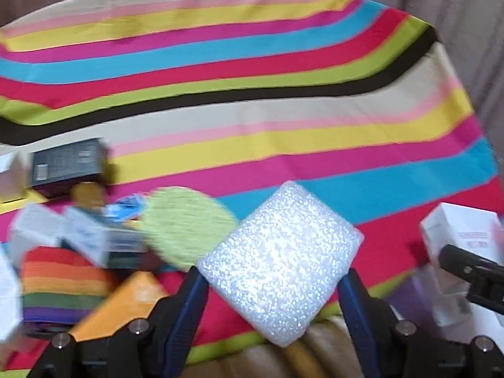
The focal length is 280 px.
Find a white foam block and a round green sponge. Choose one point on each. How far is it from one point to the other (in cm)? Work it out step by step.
White foam block: at (280, 263), depth: about 10.5 cm
Round green sponge: at (187, 227), depth: about 18.4 cm
Gap in the image plane: about 6.1 cm
Depth gap = 18.4 - 10.5 = 7.9 cm
Straight-line distance = sqrt(gap in the image plane^2 + depth gap^2) = sqrt(6.1^2 + 7.9^2) = 10.0 cm
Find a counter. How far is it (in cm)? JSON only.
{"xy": [223, 114], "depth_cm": 34.8}
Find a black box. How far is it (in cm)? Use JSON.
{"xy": [68, 162], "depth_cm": 20.5}
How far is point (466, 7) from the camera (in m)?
0.46
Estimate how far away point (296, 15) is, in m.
0.52
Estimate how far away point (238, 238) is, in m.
0.11
